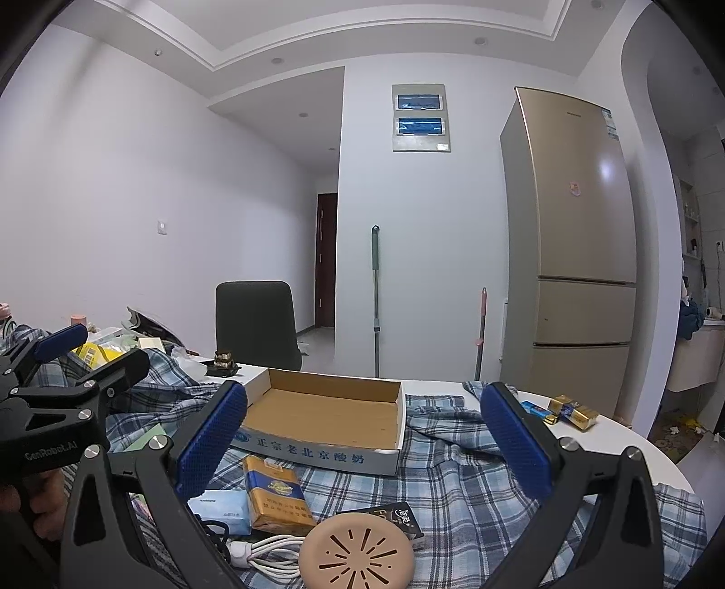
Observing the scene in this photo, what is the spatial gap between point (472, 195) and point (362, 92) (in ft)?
3.154

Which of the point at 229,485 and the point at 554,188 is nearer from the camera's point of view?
the point at 229,485

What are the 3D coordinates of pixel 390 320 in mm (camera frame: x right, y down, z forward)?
(160, 96, 1507)

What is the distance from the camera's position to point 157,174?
55.96 inches

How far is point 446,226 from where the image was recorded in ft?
4.556

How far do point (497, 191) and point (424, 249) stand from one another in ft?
1.734

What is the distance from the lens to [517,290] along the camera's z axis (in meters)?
1.145

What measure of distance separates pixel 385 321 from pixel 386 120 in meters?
1.187

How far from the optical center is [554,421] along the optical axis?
336mm

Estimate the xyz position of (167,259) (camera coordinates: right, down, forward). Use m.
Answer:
(-1.416, -0.314, 1.661)

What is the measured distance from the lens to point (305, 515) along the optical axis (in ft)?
0.587

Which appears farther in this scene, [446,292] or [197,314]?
[197,314]

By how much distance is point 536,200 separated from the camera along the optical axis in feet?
2.746

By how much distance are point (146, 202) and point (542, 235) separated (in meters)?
2.230

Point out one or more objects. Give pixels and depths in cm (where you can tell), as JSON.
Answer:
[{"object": "white cable", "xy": [268, 551]}, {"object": "tan round disc", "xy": [356, 555]}, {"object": "cigarette pack", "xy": [277, 494], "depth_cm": 19.0}]

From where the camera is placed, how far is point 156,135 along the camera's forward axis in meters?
1.292

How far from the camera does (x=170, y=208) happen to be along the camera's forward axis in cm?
161.5

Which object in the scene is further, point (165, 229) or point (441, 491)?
point (165, 229)
